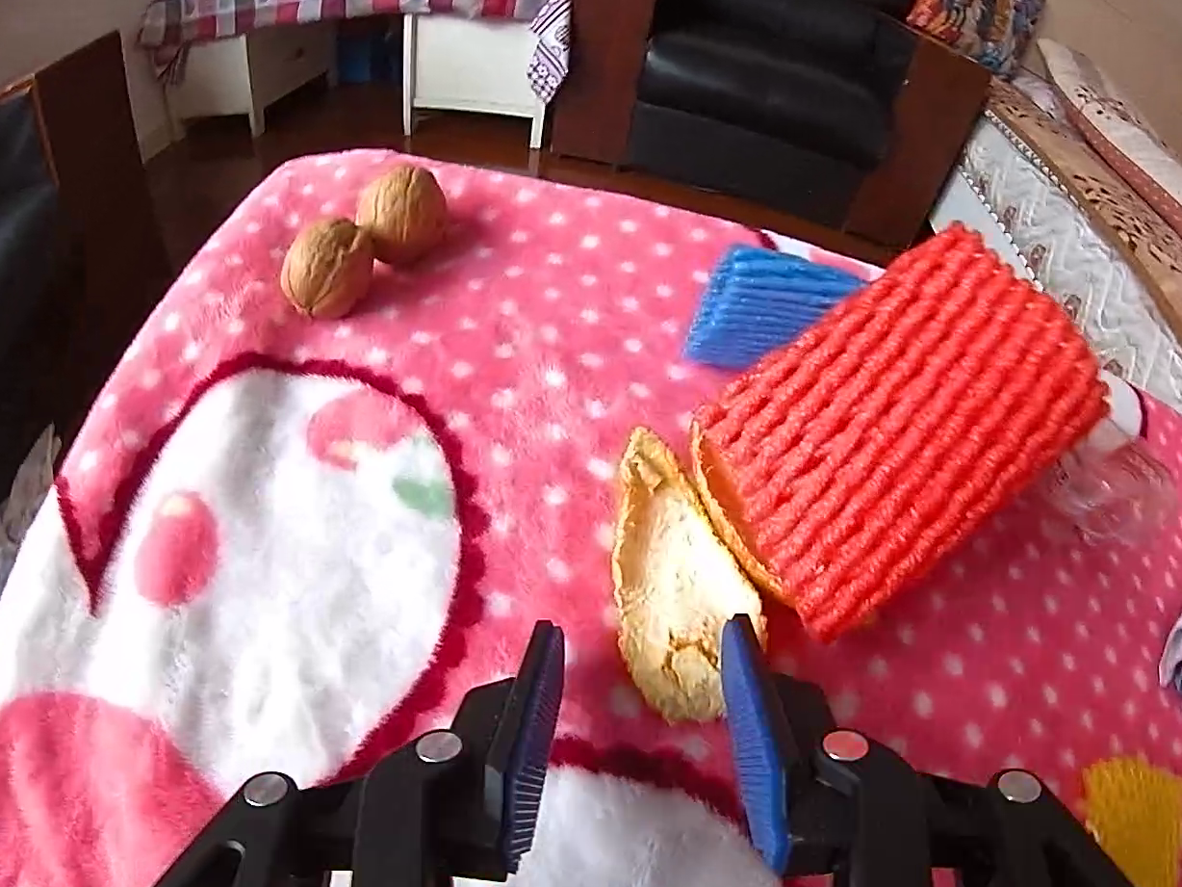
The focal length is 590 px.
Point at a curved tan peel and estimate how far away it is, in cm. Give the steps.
Position in the image: (679, 585)
Endpoints: (676, 459), (699, 720)
Span in the image = sqrt((699 - 676)^2 + (720 - 459)^2) = 262 px
True span ≈ 6.7 cm
Distance from the camera = focal length * true span / span in the image = 590 * 6.7 / 262 = 15.1 cm
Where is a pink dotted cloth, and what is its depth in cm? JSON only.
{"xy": [534, 341], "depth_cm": 18.9}
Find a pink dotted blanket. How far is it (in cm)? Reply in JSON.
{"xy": [299, 532], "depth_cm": 13.6}
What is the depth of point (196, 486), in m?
0.132
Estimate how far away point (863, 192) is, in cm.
118.8
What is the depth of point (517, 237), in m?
0.215
